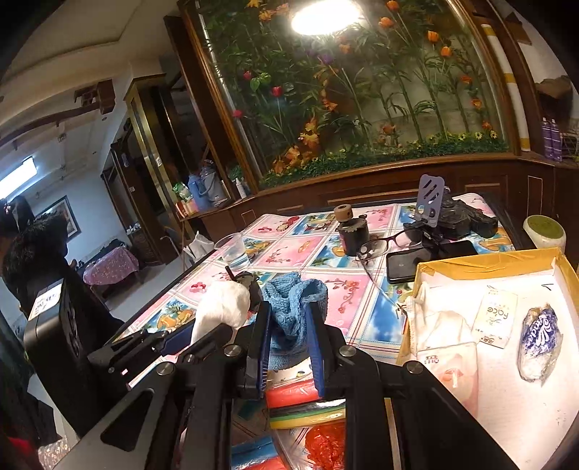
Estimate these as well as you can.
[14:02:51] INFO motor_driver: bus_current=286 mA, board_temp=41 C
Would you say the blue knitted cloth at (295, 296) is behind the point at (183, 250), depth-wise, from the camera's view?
nope
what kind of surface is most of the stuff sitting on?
it's on a table with a colourful cover of pink and blue picture squares.
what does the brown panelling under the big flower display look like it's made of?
it looks like it's made of dark, polished wood.
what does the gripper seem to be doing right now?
handling a bunched-up blue cloth
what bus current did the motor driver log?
286 mA
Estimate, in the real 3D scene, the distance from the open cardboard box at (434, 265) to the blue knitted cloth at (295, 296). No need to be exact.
0.2 m
